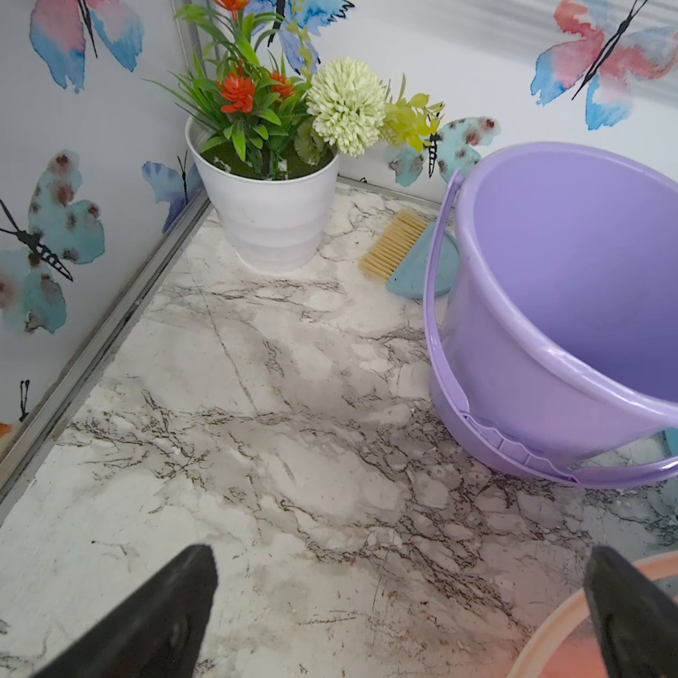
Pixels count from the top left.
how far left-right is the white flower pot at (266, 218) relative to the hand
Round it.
With respect to the gripper tips, the lateral displacement of the white flower pot at (266, 218) is 4 inches left.
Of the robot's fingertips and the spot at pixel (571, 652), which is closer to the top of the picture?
The robot's fingertips are nearer the top of the picture than the spot at pixel (571, 652).
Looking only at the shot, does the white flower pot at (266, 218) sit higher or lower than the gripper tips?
The white flower pot at (266, 218) is higher in the shot.
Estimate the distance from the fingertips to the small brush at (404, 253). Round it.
Straight-line range from the fingertips to the small brush at (404, 253): 15 inches.
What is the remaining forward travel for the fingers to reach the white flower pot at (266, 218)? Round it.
For the fingertips to be even with the white flower pot at (266, 218), the arm must advance 11 inches.
